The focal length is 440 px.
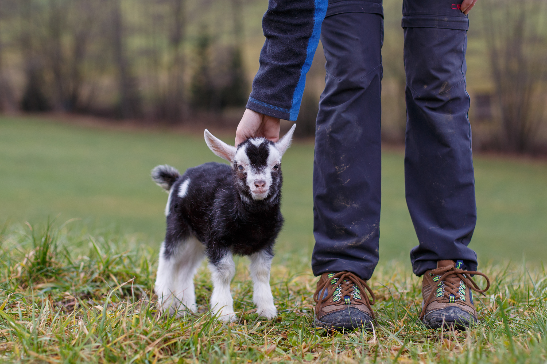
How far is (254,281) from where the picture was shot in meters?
2.35

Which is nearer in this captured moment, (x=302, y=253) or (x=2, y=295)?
(x=2, y=295)

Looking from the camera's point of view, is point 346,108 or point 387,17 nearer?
point 346,108

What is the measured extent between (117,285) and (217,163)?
0.93 m

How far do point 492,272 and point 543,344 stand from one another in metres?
1.90

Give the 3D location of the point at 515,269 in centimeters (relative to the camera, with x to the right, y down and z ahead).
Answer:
(210, 76, 381)

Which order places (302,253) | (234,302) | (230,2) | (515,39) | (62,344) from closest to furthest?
(62,344) < (234,302) < (302,253) < (515,39) < (230,2)

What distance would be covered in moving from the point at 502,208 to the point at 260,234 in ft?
36.2

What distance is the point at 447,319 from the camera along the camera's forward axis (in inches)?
81.1

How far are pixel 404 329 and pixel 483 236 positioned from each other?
787 cm

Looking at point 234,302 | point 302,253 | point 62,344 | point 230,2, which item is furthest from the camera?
point 230,2

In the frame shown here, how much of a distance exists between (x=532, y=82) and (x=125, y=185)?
15.6 m

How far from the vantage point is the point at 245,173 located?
2211 mm

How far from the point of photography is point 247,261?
403 cm

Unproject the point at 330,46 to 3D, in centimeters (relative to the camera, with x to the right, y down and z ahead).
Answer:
(30, -71, 230)

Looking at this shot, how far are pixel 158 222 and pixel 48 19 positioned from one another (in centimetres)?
2185

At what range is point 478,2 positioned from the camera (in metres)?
18.4

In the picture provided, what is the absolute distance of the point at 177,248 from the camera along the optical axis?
8.46ft

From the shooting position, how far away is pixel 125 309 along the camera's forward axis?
1968 millimetres

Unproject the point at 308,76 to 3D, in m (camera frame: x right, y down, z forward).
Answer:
(1.37, -4.15, 17.28)

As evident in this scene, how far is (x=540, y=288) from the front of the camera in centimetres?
259

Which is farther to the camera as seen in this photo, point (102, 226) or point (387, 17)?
point (387, 17)

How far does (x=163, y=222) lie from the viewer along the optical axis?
909cm
